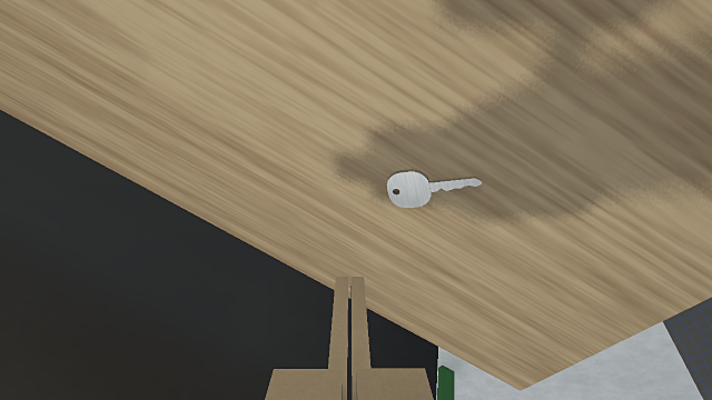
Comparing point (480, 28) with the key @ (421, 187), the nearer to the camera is point (480, 28).
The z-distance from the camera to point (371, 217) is 9.1 inches.
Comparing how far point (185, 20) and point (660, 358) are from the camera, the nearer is point (185, 20).
